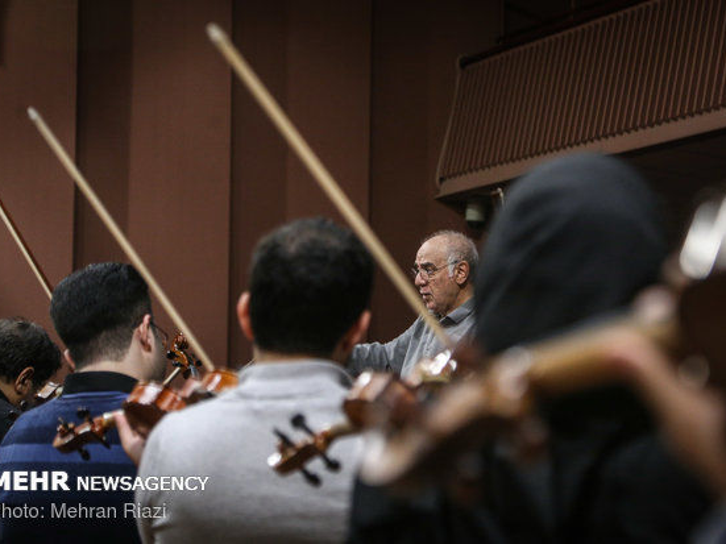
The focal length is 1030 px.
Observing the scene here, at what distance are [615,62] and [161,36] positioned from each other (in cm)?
287

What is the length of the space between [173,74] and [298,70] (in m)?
0.82

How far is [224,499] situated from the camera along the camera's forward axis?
1585mm

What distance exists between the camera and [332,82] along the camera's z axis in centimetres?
683

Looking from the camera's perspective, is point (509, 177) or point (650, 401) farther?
point (509, 177)

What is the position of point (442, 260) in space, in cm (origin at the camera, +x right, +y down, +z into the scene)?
(38, -6, 488)

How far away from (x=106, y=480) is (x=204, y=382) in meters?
0.40

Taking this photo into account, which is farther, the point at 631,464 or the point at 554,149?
the point at 554,149

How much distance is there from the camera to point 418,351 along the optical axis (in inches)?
182

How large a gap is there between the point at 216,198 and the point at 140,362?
4.05 metres

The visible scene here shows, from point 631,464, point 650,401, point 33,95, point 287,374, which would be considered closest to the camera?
point 650,401

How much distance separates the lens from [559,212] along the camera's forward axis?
103 cm

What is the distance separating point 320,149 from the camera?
6717 millimetres

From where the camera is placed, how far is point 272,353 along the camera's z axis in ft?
5.36

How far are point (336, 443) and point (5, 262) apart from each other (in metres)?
4.94

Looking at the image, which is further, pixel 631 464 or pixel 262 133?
pixel 262 133

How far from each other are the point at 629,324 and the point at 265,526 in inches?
38.0

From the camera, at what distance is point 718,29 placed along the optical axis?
19.6 feet

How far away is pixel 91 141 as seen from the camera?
6.44m

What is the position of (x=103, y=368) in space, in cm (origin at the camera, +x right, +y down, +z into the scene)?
(-61, 23, 244)

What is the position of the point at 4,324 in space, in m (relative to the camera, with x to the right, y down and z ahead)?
(-1.24, 0.18, 3.58)

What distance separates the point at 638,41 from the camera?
250 inches

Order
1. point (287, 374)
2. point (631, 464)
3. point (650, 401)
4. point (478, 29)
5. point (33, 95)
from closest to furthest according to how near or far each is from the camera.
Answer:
1. point (650, 401)
2. point (631, 464)
3. point (287, 374)
4. point (33, 95)
5. point (478, 29)
